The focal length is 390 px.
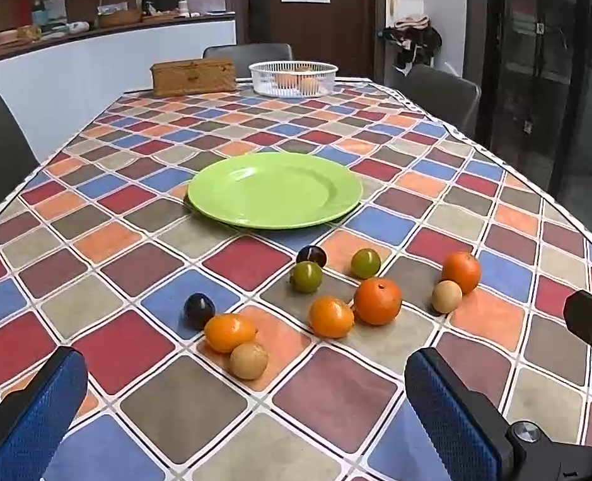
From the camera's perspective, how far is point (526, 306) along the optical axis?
33.3cm

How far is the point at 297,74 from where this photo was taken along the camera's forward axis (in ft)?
3.136

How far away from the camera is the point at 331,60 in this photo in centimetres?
251.9

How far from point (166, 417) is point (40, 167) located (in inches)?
23.93

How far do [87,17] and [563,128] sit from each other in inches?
104.22

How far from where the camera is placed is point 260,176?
546 mm

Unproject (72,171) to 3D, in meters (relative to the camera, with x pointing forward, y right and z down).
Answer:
(0.591, -0.388, -0.123)

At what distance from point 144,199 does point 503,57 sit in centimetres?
205.7

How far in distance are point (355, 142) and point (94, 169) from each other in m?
0.473

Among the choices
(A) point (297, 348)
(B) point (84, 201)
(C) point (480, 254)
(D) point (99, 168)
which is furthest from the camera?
(D) point (99, 168)

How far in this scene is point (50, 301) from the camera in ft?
1.041

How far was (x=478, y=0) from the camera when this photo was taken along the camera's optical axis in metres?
1.640

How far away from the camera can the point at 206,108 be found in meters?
0.925

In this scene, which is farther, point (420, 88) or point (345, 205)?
point (420, 88)

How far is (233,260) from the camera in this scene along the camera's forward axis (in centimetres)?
38.7

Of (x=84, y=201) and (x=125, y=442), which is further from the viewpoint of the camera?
(x=84, y=201)

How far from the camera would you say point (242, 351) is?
258 millimetres

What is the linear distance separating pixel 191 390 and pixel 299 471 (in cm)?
9.6

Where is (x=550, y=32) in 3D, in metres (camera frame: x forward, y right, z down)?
(1.313, 1.206, -0.934)

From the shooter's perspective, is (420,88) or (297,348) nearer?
(297,348)

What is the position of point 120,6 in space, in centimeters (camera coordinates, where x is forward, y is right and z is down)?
(189.1, -102.8, -145.2)

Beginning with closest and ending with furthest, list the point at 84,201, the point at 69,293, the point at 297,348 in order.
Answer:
the point at 297,348 → the point at 69,293 → the point at 84,201

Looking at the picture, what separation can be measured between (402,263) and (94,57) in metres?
2.159
